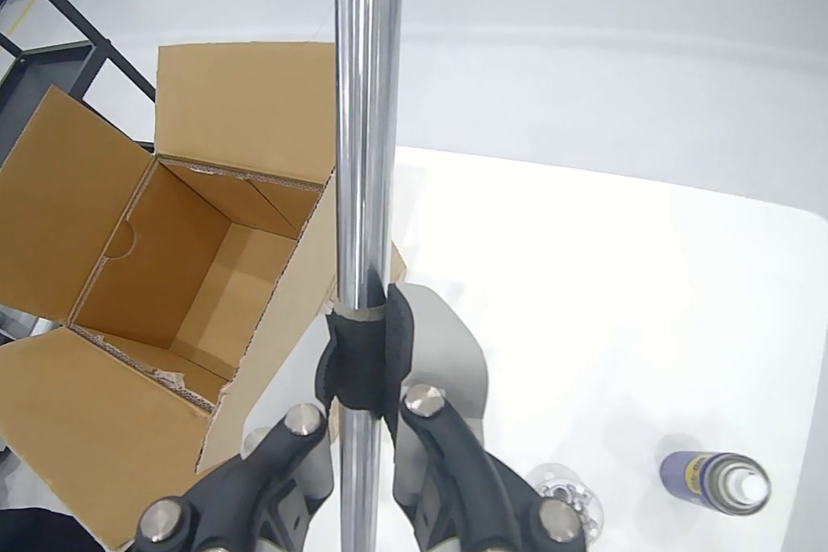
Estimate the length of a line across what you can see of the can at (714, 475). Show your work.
Actual size ≈ 3.9 cm
Edge pixels: (713, 509), (716, 452)
Apparent size = √((716 − 713)² + (509 − 452)²) = 57 px
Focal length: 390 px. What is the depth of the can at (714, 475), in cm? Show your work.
Distance from the camera = focal length × actual size ÷ apparent size = 390 × 3.9 ÷ 57 = 26.7 cm
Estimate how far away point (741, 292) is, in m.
0.361
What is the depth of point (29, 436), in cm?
30.1
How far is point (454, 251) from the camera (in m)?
0.475
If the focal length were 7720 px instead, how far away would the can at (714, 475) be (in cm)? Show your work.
Distance from the camera = focal length × actual size ÷ apparent size = 7720 × 3.9 ÷ 57 = 528.2 cm
